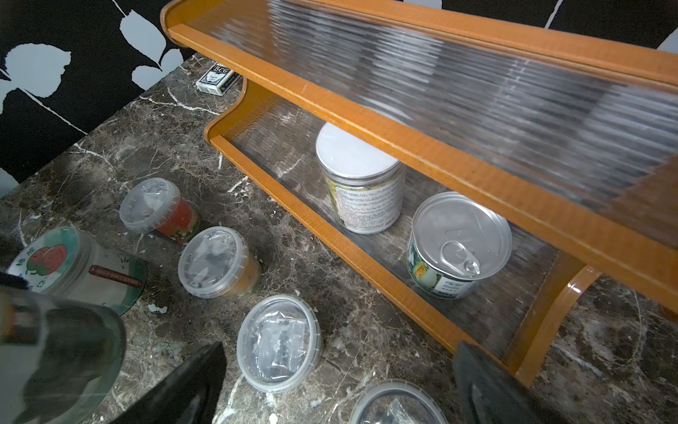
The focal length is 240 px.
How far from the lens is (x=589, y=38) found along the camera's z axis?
157mm

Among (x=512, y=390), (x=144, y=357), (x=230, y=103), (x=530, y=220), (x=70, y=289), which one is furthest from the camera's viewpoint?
(x=230, y=103)

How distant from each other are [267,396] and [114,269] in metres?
0.23

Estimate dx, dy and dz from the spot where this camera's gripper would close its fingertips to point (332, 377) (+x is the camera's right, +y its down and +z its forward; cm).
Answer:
(-0.4, 9.5, 13.6)

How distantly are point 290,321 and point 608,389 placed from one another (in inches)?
10.52

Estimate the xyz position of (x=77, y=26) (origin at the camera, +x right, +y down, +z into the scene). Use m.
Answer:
(-0.515, -0.355, 0.473)

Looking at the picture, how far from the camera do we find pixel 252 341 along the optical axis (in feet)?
0.66

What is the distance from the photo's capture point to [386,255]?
27.6cm

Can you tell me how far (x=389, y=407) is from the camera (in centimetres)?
16.5

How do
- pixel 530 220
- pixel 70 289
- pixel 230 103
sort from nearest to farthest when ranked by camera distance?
pixel 530 220 < pixel 70 289 < pixel 230 103

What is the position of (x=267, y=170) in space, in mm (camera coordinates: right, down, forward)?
(-106, -67, 370)

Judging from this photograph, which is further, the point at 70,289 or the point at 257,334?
the point at 70,289

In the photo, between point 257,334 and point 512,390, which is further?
point 257,334

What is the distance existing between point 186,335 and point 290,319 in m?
0.16

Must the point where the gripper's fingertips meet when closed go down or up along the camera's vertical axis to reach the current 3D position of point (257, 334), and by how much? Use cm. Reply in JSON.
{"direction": "down", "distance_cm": 4.3}

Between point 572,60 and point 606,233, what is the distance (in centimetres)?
12.1

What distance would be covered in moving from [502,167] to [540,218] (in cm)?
3.5

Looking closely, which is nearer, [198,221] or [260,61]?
[260,61]

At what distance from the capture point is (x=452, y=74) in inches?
6.82

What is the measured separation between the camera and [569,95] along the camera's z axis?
147 millimetres

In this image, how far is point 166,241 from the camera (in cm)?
33.6

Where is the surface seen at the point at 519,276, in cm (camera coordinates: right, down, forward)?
(18.8, 5.6, 24.3)

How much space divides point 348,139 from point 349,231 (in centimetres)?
11.9

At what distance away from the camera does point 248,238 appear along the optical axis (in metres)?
0.32

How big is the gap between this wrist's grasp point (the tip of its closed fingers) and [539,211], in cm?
10.9

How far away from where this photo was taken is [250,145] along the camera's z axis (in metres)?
0.40

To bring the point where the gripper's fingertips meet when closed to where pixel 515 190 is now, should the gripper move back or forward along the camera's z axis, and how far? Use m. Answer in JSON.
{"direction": "forward", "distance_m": 0.022}
